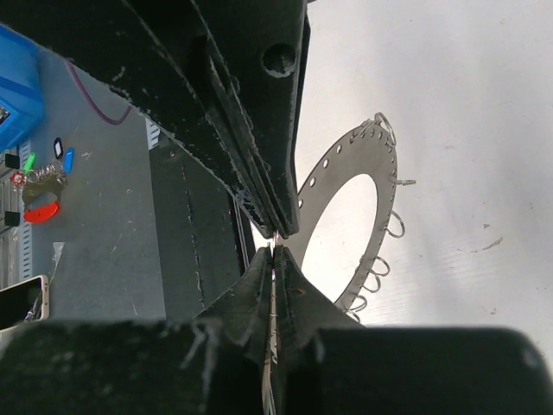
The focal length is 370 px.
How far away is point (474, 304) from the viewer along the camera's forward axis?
314 millimetres

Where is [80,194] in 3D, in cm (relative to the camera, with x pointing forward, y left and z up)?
(63.6, 33.5, 2.1)

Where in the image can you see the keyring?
(343, 163)

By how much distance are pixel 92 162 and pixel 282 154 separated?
24.14 inches

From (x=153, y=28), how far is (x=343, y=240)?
33.1cm

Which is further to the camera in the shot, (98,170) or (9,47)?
(9,47)

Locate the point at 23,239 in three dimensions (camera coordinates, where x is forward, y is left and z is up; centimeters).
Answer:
(71.5, 48.9, -6.1)

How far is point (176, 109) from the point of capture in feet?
0.297

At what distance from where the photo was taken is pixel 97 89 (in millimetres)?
660

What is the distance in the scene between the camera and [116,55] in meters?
0.074

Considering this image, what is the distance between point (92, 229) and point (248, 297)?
590 millimetres

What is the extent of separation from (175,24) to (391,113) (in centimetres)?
33.8

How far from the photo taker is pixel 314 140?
417mm

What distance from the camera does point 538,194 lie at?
11.90 inches

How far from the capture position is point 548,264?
0.292 metres

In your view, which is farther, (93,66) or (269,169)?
(269,169)

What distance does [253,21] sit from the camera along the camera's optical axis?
0.073m

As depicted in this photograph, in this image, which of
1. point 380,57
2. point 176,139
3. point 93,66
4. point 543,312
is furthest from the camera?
point 380,57
